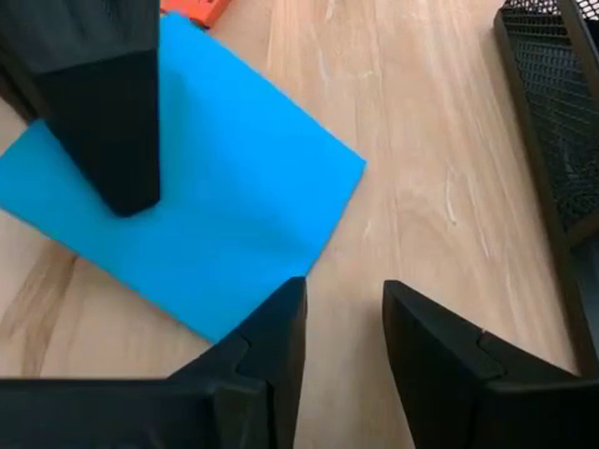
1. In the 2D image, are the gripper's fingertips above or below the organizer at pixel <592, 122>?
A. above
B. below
B. below
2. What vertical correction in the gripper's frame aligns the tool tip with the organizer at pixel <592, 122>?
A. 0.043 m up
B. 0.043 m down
A. 0.043 m up
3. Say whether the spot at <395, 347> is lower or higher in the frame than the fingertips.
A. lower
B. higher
A. lower
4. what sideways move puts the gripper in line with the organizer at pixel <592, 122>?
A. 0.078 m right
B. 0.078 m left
A. 0.078 m right
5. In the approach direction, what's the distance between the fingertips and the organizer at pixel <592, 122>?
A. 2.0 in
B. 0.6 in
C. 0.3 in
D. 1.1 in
D. 1.1 in
